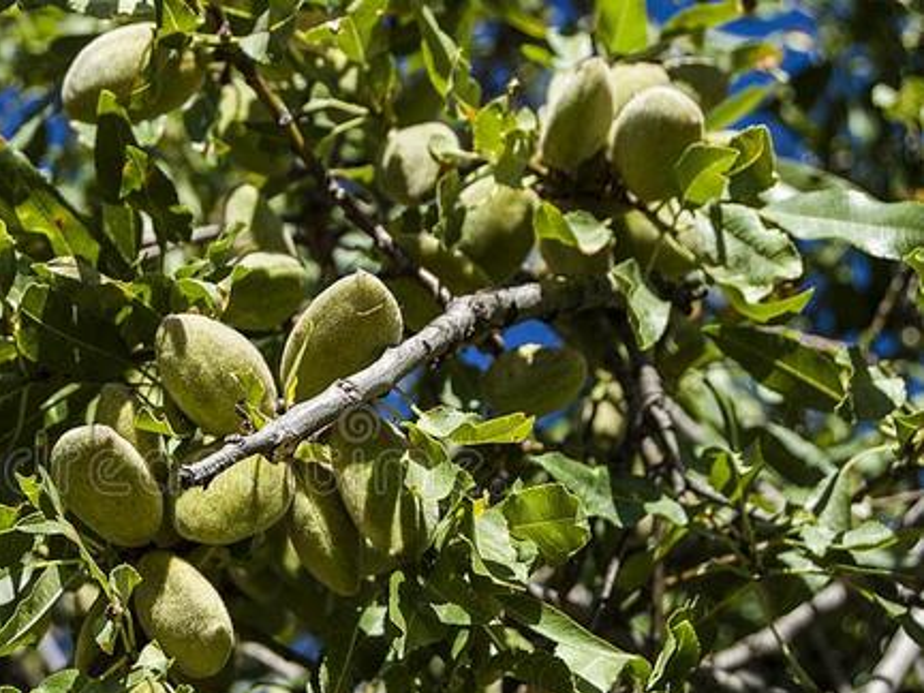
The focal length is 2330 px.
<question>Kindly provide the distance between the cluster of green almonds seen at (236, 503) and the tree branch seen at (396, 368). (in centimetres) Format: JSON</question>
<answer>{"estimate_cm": 5.2}</answer>
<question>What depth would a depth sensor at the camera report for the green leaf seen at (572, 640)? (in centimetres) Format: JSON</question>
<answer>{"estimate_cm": 57.9}</answer>
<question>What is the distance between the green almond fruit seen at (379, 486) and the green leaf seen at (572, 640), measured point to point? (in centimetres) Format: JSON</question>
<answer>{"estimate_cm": 6.2}</answer>
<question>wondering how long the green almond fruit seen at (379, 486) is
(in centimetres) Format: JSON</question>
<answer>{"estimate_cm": 3.9}</answer>
